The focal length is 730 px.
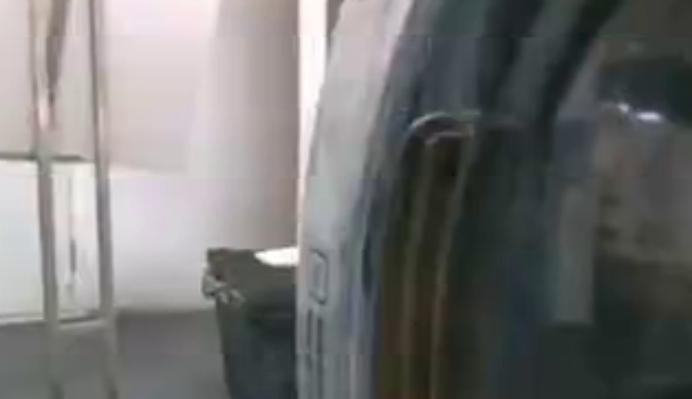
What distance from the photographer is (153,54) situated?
1.438 m

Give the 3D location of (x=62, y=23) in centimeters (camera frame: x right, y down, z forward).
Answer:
(-49.6, -30.5, 131.8)

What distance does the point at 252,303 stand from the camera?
1706 millimetres

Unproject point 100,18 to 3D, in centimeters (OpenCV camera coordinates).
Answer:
(-44.5, -32.3, 136.4)

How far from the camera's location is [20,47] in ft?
4.193

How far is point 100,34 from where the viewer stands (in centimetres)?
136.9

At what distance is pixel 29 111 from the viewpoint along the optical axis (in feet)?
4.289

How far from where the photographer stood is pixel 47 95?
1.311m

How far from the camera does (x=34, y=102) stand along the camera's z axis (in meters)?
1.306

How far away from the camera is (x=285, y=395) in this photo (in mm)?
1766

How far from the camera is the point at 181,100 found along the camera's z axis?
149.8 centimetres

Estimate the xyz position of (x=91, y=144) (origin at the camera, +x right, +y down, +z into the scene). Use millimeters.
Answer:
(-478, -100, 1392)
